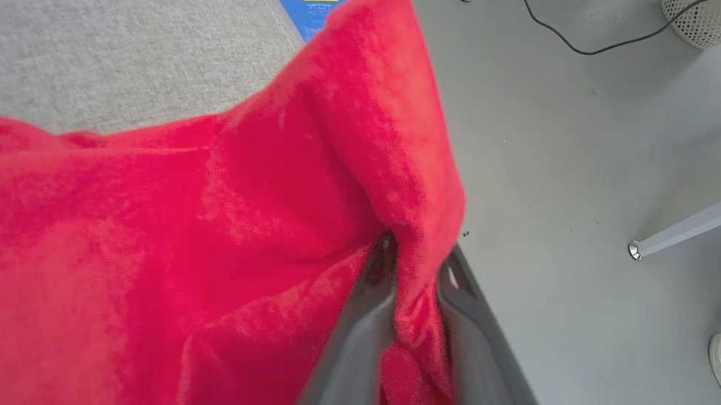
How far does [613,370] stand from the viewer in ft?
1.814

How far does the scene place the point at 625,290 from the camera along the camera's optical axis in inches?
23.98

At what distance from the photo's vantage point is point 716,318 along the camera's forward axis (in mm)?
648

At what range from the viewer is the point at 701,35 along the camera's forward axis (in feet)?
2.871

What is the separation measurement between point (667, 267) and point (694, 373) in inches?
7.83

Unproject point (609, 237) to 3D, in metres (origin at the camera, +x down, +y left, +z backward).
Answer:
(0.068, -0.474, -0.642)

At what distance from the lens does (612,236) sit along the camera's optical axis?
2.117 feet

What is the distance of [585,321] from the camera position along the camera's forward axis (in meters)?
0.574

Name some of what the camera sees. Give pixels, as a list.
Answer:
- bench (74,14)
- garment (150,239)

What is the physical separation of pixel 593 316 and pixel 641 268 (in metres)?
0.167

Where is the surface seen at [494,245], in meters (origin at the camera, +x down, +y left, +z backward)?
(0.073, -0.226, -0.596)

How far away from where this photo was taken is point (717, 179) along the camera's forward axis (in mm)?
771

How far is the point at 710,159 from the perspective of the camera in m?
0.785
